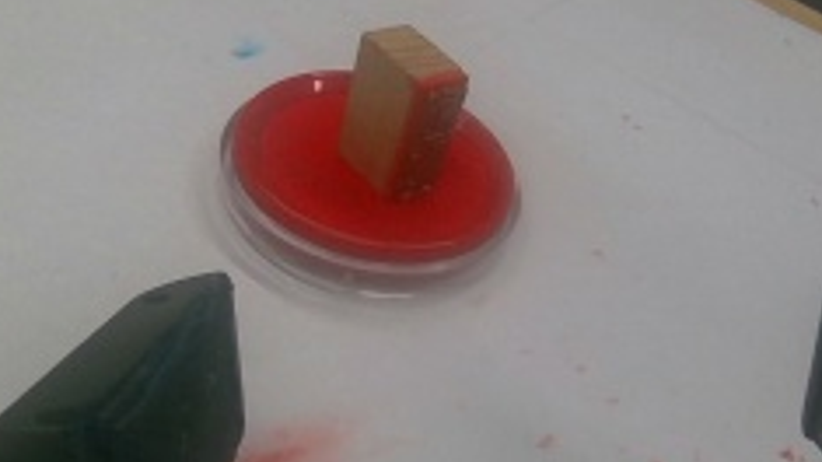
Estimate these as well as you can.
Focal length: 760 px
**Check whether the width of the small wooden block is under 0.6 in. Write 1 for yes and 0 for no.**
0

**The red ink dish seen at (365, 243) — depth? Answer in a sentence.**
The depth is 7 in.

